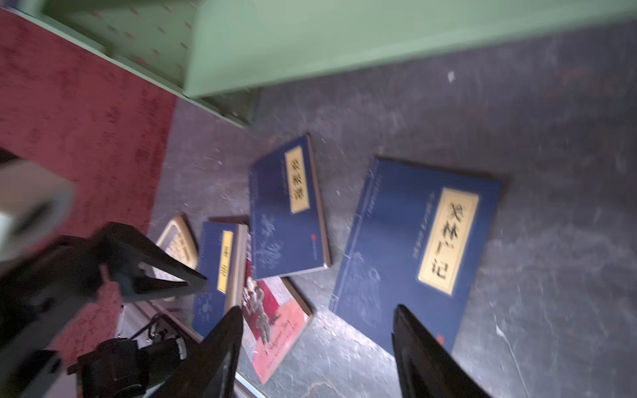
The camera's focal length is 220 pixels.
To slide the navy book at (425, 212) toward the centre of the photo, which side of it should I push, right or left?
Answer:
right
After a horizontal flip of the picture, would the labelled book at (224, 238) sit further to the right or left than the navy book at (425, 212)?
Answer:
right
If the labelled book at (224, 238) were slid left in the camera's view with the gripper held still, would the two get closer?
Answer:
no
